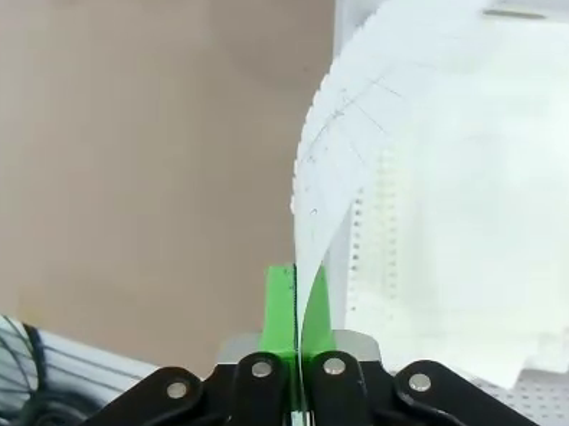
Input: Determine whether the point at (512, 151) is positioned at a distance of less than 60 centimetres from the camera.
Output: yes
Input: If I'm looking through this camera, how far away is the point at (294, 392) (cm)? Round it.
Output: 11 centimetres
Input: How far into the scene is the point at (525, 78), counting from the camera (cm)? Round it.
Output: 31 centimetres
